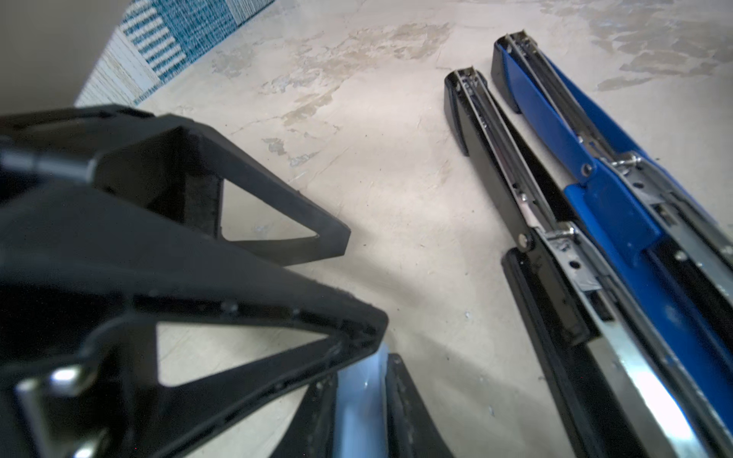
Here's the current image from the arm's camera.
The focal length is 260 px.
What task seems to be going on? The gripper seems to be handling an object near two opened staplers.
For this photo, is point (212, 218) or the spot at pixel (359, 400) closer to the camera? I'd say the spot at pixel (359, 400).
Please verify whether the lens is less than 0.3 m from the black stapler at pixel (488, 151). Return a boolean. true
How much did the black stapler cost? Can't tell from the photo
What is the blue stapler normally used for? Fastening sheets of paper together
